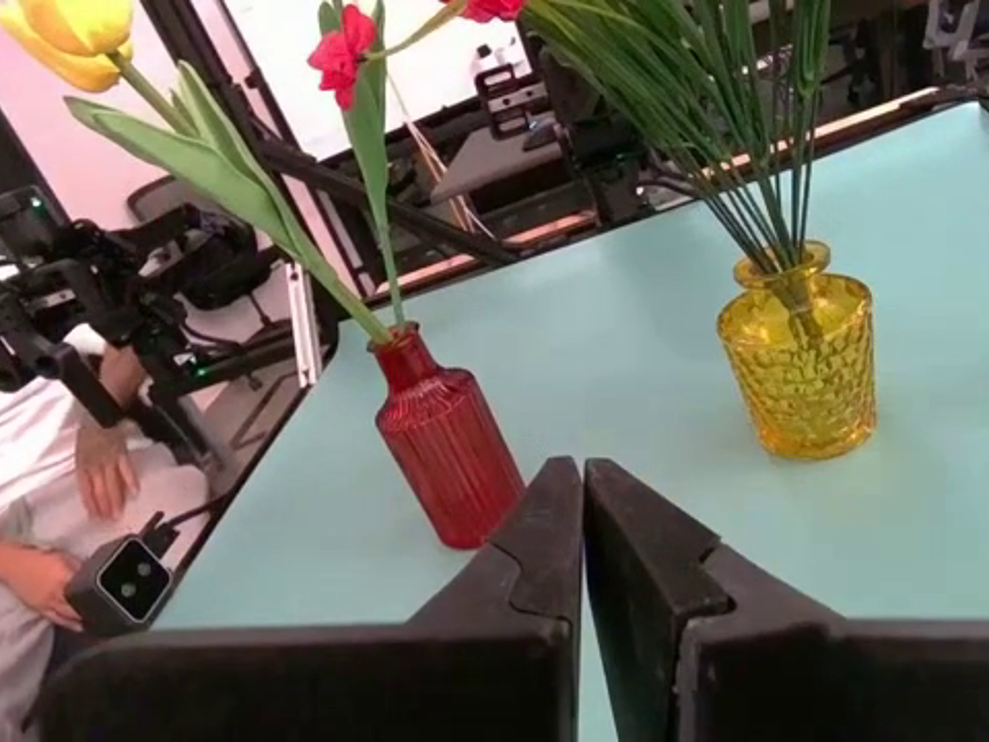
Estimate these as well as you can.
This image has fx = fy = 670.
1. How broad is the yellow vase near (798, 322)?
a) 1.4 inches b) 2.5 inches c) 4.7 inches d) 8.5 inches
b
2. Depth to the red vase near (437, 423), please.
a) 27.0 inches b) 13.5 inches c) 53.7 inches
b
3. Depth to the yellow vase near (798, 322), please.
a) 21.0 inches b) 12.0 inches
b
